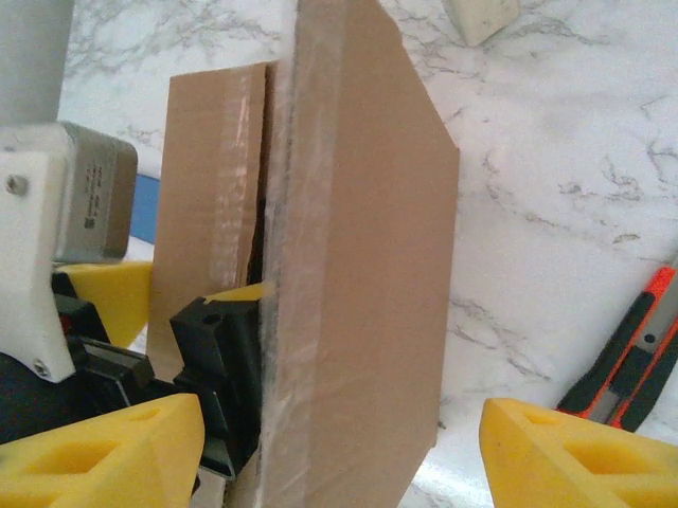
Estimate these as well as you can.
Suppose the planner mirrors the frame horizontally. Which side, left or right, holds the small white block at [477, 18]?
left
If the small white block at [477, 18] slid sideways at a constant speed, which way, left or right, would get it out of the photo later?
left
